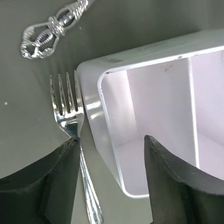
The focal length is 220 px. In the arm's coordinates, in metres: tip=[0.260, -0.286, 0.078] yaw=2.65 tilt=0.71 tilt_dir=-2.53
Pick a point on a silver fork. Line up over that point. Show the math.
Silver fork: pixel (71, 118)
Spot straight below the gripper: (105, 135)
Offset right in the image ~ -0.016 m
Offset up in the image ~ 0.002 m
Image right, in the arm's axes = (cos(yaw), sin(yaw)) = (cos(2.65), sin(2.65)) = (-0.882, 0.472)
Image up, in the arm's axes = (-sin(yaw), cos(yaw)) = (-0.472, -0.882)
Move = offset right * image right + offset up * image up = -0.016 * (-0.882, 0.472) + 0.002 * (-0.472, -0.882) = (0.013, -0.009) m
Target = tip + move = (0.260, -0.286) + (0.013, -0.009) = (0.273, -0.295) m
Distance to move = sqrt(0.013**2 + (-0.009)**2) = 0.016 m
Lined up already (within 0.02 m)? 0.016 < 0.02, so yes
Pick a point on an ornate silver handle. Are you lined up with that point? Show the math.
Ornate silver handle: pixel (48, 33)
Spot straight below the gripper: (105, 135)
Offset right in the image ~ -0.031 m
Offset up in the image ~ 0.074 m
Image right, in the arm's axes = (cos(yaw), sin(yaw)) = (cos(2.65), sin(2.65)) = (-0.882, 0.472)
Image up, in the arm's axes = (-sin(yaw), cos(yaw)) = (-0.472, -0.882)
Move = offset right * image right + offset up * image up = -0.031 * (-0.882, 0.472) + 0.074 * (-0.472, -0.882) = (-0.008, -0.080) m
Target = tip + move = (0.260, -0.286) + (-0.008, -0.080) = (0.252, -0.366) m
Distance to move = sqrt((-0.008)**2 + (-0.080)**2) = 0.080 m
Lined up (within 0.02 m)? 0.080 >= 0.02, so no
